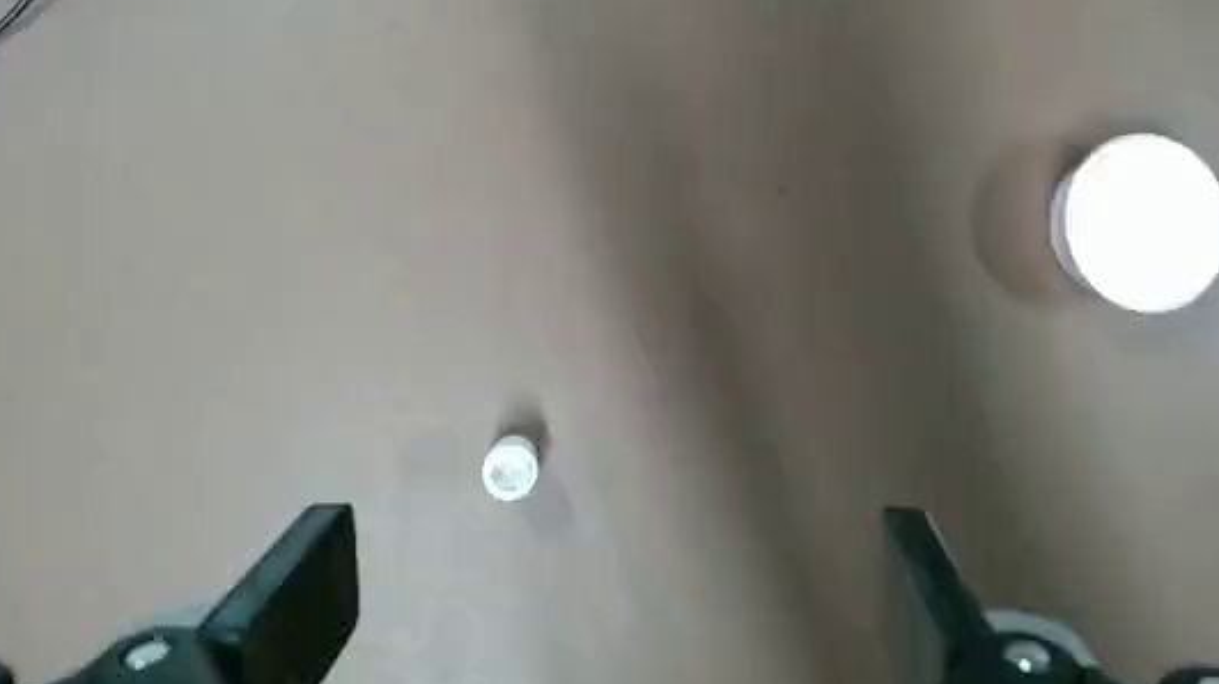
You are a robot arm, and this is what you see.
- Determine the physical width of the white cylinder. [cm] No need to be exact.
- Best guess: 12 centimetres.
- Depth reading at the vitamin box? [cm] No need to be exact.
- Roughly 55 centimetres from the viewpoint.
